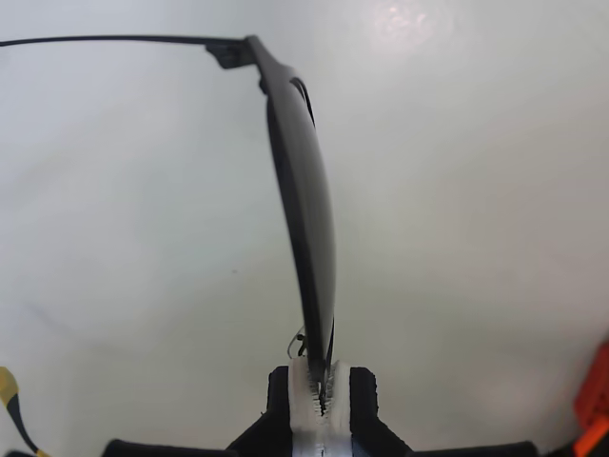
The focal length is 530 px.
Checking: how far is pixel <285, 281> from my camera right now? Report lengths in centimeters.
20.5 centimeters
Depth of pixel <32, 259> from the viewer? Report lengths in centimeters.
20.3 centimeters
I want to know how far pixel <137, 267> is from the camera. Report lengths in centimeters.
20.3 centimeters
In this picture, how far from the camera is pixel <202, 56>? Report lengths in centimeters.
17.8 centimeters
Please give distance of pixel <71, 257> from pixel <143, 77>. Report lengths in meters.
0.086 meters
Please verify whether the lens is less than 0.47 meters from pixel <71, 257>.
yep
